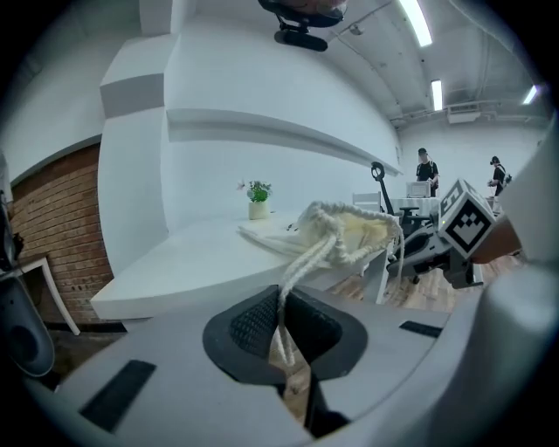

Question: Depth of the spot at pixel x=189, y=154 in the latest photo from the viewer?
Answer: 74.4 centimeters

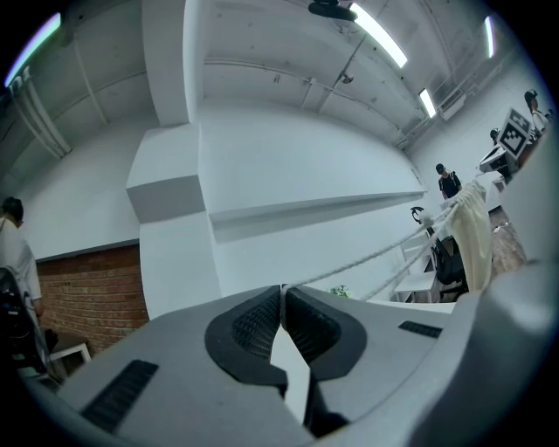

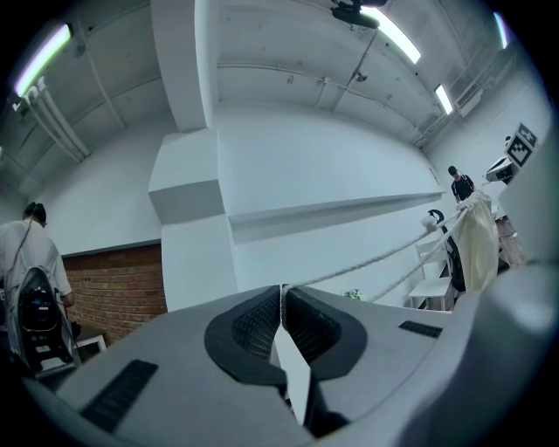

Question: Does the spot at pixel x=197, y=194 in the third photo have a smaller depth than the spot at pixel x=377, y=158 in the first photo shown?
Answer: Yes

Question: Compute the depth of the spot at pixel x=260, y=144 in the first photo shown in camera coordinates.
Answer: 99.7 centimeters

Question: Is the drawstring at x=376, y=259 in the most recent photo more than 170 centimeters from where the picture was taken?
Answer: No

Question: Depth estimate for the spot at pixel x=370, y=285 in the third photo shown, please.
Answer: 94.9 centimeters

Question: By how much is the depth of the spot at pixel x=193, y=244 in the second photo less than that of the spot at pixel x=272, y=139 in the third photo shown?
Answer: 51.3 centimeters

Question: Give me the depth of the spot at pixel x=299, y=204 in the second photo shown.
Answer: 101.7 centimeters

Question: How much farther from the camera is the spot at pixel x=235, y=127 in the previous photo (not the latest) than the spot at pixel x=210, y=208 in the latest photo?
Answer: 36.4 centimeters

